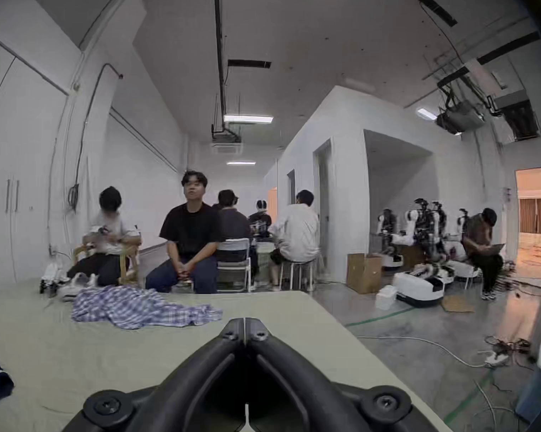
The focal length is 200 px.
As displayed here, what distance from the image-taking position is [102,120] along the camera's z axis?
1997 millimetres

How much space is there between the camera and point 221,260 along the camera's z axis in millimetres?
1947

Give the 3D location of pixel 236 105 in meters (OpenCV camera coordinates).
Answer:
(-1.156, -4.175, 6.845)

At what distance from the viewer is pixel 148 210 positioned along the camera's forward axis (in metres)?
5.34

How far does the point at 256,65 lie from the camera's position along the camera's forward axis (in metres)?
4.82

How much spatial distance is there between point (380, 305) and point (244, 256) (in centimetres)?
154.8

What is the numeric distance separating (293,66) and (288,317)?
629.0 cm

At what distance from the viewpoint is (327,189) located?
3.90 meters

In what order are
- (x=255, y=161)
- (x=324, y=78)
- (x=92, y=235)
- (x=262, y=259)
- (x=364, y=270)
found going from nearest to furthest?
(x=92, y=235)
(x=364, y=270)
(x=262, y=259)
(x=324, y=78)
(x=255, y=161)

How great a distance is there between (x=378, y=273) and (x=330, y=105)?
270.3 cm

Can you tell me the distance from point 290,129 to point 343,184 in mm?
6614

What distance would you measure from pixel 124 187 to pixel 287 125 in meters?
6.87

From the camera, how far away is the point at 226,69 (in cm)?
485.3

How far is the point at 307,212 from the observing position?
2271mm

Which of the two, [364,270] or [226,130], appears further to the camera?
[226,130]

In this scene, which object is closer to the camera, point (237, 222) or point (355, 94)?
point (237, 222)

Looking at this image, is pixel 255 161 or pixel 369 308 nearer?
pixel 369 308

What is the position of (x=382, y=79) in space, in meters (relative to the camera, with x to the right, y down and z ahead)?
(3.612, -4.281, 4.843)

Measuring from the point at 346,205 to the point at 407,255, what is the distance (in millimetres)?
2030

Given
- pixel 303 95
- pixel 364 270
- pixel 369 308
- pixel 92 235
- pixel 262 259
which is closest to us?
pixel 92 235

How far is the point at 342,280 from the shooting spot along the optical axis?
109.46 inches

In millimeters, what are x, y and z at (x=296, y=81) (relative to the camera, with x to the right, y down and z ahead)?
(933, -4282, 5538)

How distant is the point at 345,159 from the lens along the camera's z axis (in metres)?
2.81
